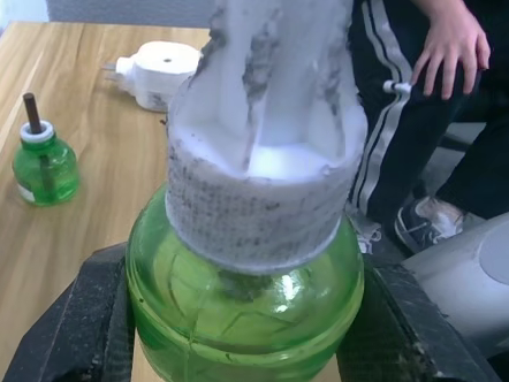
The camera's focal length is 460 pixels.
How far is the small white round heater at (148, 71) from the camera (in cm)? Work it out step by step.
Physical size ≈ 5.6 cm
Edges: (132, 94), (170, 42)
Size in pixels = √((170 - 132)² + (94 - 42)²) = 64 px
Distance = focal length · physical size / size in pixels = 460 · 5.6 / 64 = 40.2 cm
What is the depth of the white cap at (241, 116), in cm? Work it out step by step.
Physical size ≈ 2.6 cm
Edges: (168, 116), (364, 116)
Size in pixels = 364 - 168 = 196 px
Distance = focal length · physical size / size in pixels = 460 · 2.6 / 196 = 6.1 cm
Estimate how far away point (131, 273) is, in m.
0.077
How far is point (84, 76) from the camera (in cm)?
42.5
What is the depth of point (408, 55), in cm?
83.5
